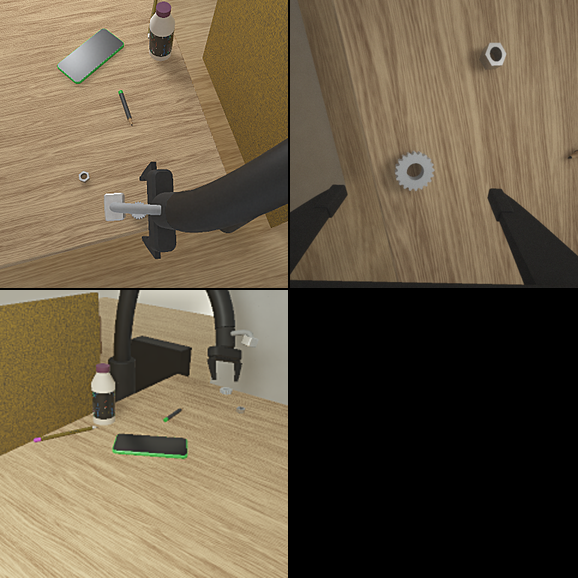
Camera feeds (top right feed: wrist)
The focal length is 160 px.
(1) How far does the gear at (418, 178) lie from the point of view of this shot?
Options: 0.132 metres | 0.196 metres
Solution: 0.132 metres
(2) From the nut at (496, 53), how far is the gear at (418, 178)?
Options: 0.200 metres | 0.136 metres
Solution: 0.136 metres
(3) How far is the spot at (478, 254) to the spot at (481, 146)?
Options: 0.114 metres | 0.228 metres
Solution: 0.114 metres
